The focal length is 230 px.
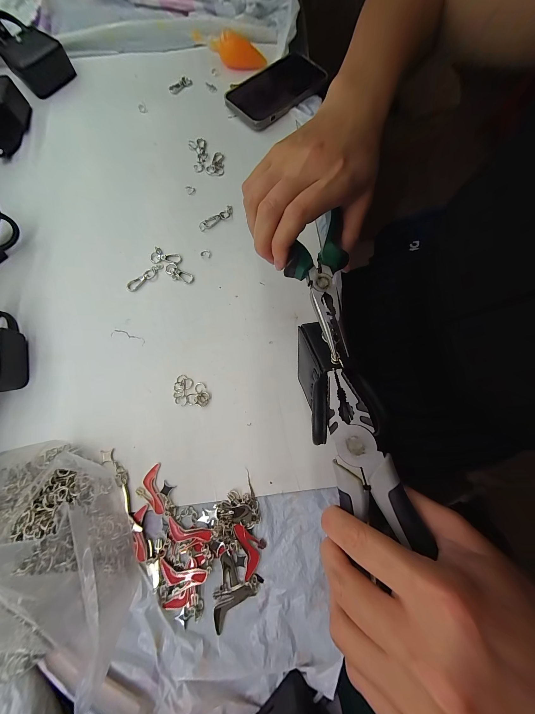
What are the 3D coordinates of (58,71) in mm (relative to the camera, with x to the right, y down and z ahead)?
(-321, -440, 360)

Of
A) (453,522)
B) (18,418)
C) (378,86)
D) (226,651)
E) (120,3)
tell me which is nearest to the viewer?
(453,522)

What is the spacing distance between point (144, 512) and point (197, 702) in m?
0.149

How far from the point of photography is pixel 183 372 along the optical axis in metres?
0.269

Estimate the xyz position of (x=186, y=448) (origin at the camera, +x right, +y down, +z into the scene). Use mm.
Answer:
(-87, 98, 251)

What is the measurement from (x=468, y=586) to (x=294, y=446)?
15.6cm

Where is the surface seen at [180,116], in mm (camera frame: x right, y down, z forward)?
(-133, -368, 359)

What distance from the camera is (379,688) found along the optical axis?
0.106 m

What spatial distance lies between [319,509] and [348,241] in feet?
0.829

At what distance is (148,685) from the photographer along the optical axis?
200 millimetres

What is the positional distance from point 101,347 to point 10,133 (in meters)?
0.351

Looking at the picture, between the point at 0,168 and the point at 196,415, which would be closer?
the point at 196,415

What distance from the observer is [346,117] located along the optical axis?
0.568 feet

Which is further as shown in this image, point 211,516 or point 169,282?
point 169,282

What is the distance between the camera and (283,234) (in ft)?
0.553

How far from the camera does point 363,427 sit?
154mm

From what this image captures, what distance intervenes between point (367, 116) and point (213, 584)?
42.0cm

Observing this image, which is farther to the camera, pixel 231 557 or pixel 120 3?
pixel 120 3

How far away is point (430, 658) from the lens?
9.2 cm

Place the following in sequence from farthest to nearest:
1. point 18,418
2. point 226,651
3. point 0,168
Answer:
point 0,168
point 18,418
point 226,651

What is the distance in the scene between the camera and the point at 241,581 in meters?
0.221

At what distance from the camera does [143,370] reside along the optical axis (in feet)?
0.881

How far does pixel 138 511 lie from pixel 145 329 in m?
0.193
